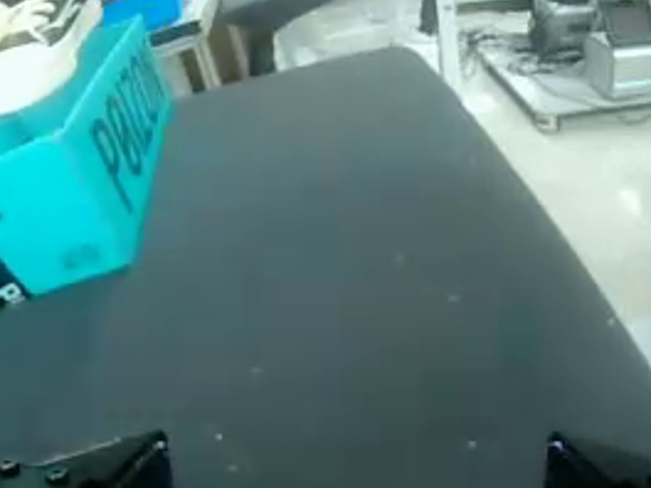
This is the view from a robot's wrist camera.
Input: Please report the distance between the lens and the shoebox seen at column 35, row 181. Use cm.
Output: 41.4 cm
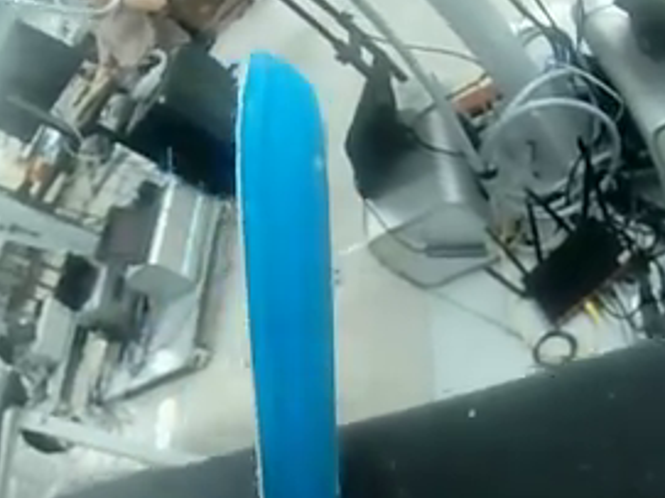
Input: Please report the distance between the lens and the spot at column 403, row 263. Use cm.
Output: 103.2 cm
